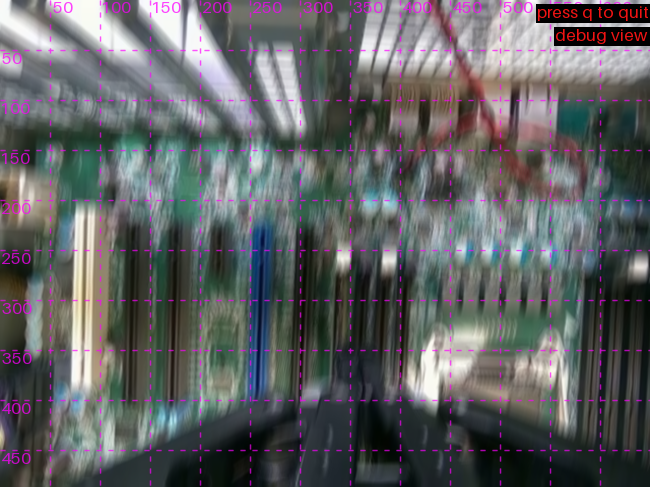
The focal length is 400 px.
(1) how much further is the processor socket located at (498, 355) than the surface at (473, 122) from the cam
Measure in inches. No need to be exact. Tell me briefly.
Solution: The gap is 2 inches.
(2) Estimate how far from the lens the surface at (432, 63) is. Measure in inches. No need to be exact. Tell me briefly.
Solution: Its depth is about 6 inches.
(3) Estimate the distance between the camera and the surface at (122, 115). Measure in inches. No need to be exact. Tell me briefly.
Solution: The camera is 7 inches from the surface at (122, 115).
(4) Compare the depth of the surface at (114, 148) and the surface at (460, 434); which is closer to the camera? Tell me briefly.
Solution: The closer one is the surface at (460, 434).
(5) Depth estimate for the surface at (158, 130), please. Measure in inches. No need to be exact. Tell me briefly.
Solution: Around 8 inches.
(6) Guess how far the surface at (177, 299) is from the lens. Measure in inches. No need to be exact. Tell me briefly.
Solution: The surface at (177, 299) sits about 7 inches away.
